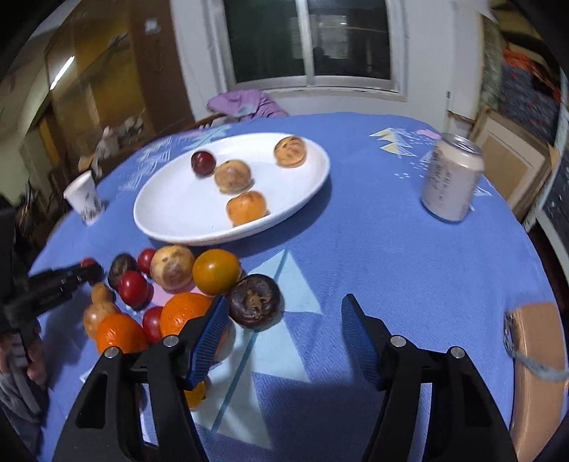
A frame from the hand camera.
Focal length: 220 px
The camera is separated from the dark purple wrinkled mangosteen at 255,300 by 5.7 inches.
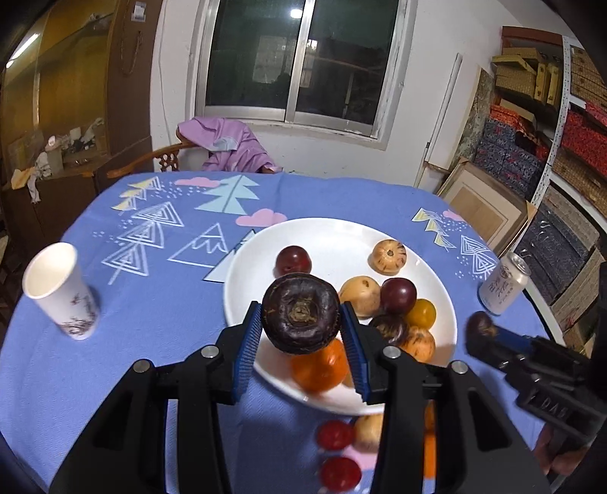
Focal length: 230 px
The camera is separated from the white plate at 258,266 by 10.3 inches.
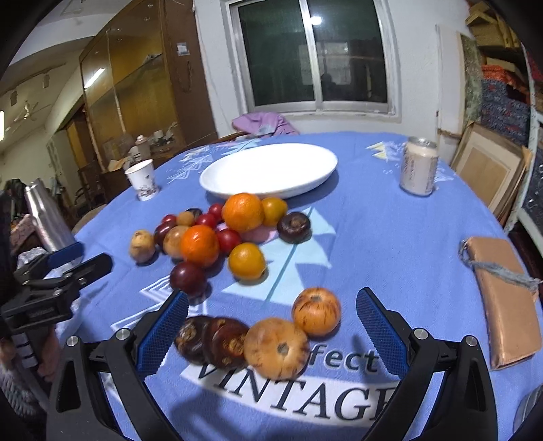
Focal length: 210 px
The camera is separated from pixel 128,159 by 49.6 inches.
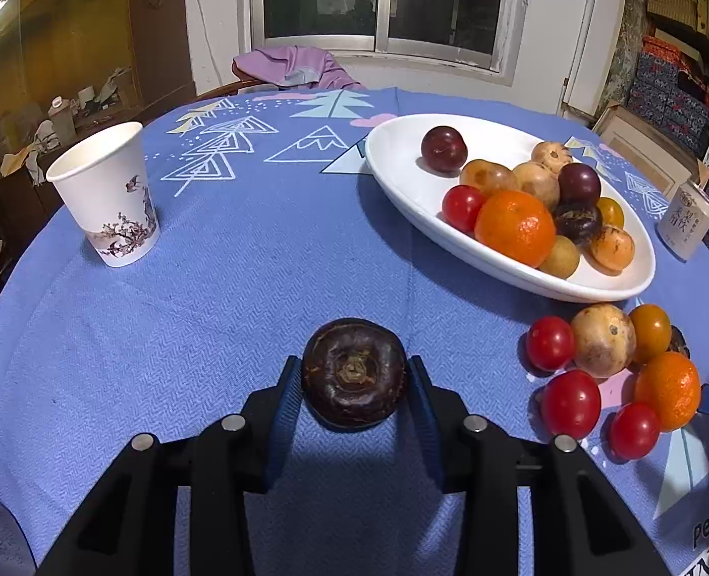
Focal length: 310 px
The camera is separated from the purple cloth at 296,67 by 31.6 inches.
